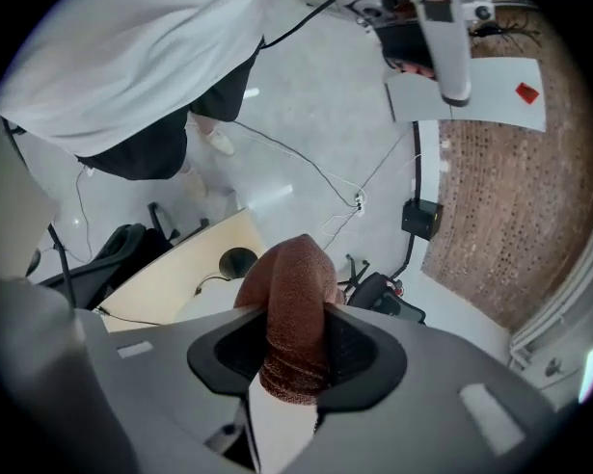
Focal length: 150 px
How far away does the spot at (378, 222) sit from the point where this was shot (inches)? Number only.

66.4

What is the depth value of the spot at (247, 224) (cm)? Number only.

32.3

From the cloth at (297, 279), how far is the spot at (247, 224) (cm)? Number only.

26.1

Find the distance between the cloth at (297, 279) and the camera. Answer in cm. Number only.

9.4

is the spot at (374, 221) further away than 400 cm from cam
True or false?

false

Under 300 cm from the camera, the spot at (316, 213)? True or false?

true

